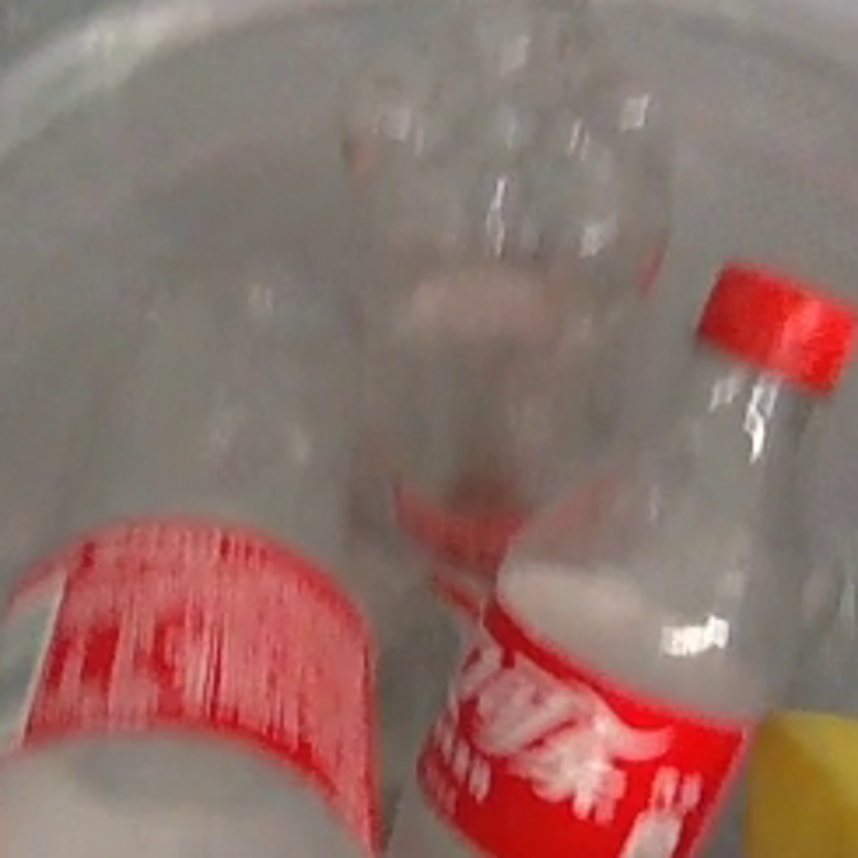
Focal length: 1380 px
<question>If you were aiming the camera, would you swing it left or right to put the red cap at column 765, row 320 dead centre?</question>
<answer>right</answer>
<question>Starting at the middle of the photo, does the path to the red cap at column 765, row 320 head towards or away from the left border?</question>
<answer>away from</answer>
